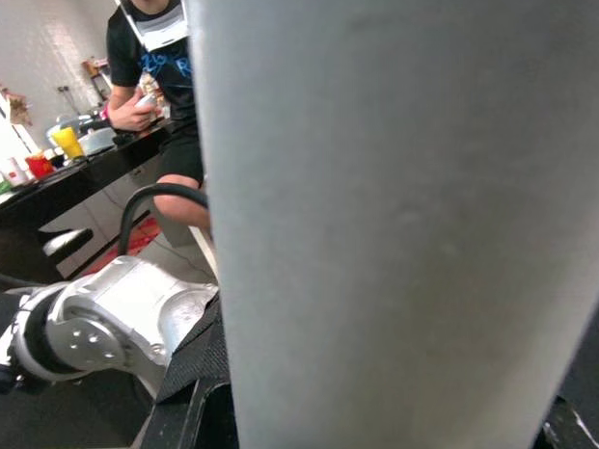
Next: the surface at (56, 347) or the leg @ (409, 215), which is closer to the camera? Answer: leg @ (409, 215)
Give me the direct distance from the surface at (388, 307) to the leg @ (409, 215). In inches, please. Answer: 0.5
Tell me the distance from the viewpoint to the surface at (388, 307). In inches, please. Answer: 1.8
